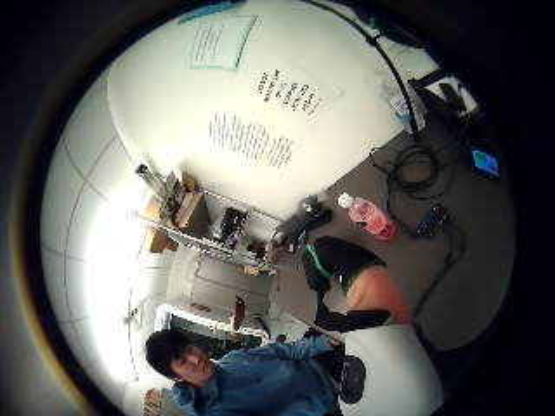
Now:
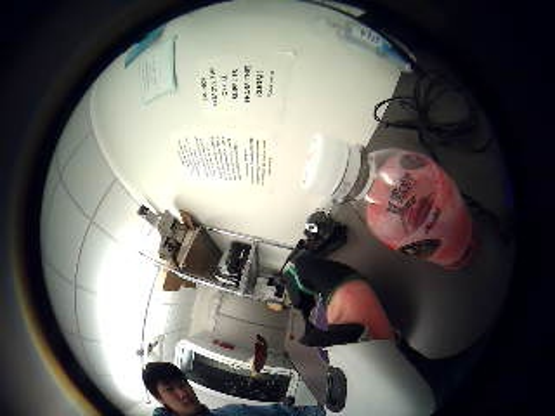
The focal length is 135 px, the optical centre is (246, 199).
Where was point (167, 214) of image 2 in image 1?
[172, 174]
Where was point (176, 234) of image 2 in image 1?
[176, 196]
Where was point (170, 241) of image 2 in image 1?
[171, 202]
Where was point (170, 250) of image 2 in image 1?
[170, 211]
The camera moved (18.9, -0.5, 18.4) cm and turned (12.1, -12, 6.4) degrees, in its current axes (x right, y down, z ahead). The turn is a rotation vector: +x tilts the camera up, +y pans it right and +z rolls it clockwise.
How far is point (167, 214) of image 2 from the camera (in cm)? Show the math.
Same point in image 1: (172, 174)
Lens distortion: too large to triangulate
Estimated depth ≈ 83.5 cm
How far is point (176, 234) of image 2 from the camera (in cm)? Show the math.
Same point in image 1: (176, 196)
Lens distortion: too large to triangulate
Estimated depth ≈ 90.3 cm
